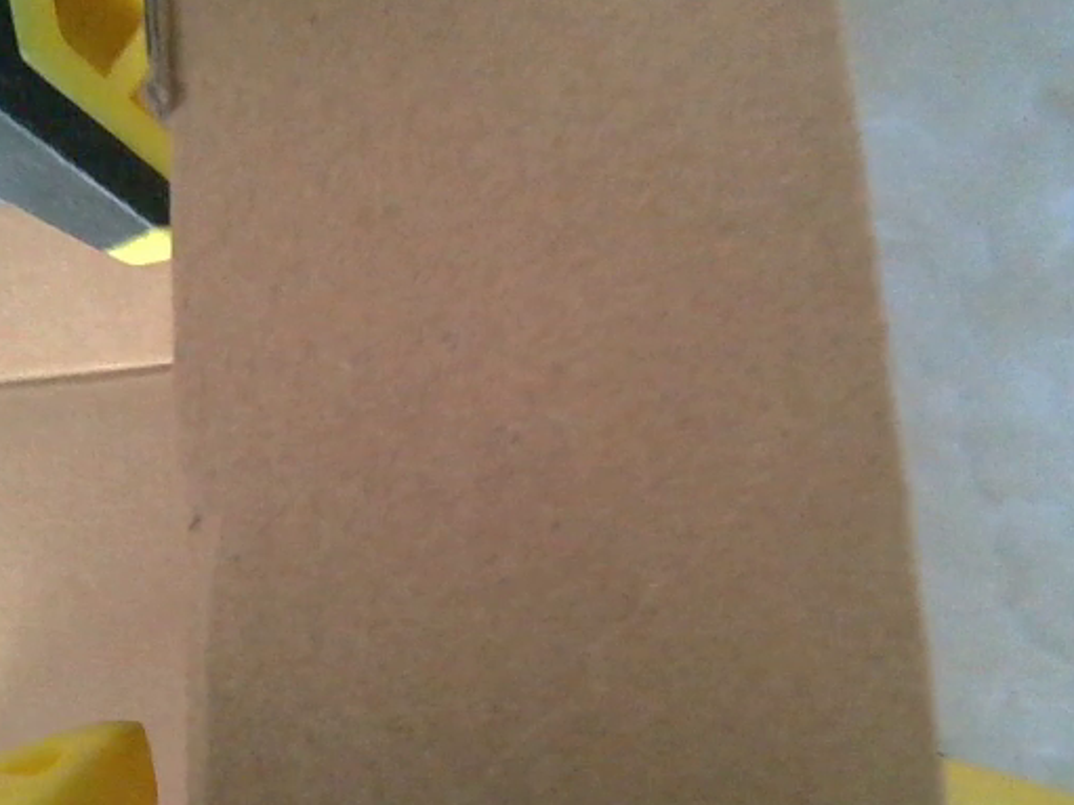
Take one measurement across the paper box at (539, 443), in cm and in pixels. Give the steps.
Real size ≈ 5.0 cm
Edges: (187, 451), (893, 435)
Size in pixels = √((893 - 187)² + (451 - 435)²) = 706 px
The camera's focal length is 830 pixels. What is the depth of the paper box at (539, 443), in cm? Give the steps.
Depth = focal length × real size / size in pixels = 830 × 5.0 / 706 = 5.9 cm
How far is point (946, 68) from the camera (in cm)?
20.0
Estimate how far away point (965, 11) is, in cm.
20.1
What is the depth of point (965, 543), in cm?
18.8
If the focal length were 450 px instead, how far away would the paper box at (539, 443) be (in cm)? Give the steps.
Depth = focal length × real size / size in pixels = 450 × 5.0 / 706 = 3.2 cm
